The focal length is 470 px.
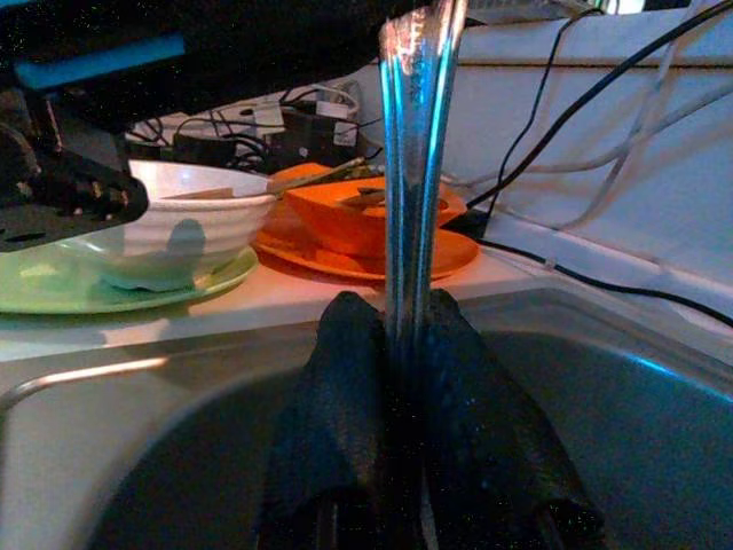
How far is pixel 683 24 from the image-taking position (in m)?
0.316

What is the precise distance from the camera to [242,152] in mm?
653

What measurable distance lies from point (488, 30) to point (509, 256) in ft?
0.792

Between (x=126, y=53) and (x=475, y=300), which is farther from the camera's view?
(x=475, y=300)

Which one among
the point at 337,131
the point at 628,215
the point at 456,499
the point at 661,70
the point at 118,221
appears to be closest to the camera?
the point at 456,499

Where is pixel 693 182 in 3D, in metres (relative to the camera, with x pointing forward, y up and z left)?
(0.354, 0.066, -0.255)

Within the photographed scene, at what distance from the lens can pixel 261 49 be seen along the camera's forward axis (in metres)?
0.073

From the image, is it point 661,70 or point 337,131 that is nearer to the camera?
point 661,70

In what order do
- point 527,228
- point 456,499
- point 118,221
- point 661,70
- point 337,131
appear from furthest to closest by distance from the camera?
point 337,131
point 527,228
point 661,70
point 118,221
point 456,499

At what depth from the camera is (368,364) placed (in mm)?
71

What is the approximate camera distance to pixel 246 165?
625mm

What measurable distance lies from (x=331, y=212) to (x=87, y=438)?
8.75 inches

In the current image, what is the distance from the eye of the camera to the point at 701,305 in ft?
1.145

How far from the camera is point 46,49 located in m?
0.068

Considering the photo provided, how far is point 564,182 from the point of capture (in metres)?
0.444

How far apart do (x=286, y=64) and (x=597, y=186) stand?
1.340 ft

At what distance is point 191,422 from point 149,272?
93 mm

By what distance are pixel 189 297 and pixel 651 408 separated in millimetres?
297

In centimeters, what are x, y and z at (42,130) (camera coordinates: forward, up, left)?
(7.0, 2.1, 4.9)

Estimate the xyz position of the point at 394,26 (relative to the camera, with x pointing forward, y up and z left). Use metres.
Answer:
(0.074, 0.039, -0.005)

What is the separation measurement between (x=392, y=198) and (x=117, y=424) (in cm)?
16.0

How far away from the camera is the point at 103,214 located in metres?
0.084

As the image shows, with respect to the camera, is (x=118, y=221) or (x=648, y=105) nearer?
(x=118, y=221)
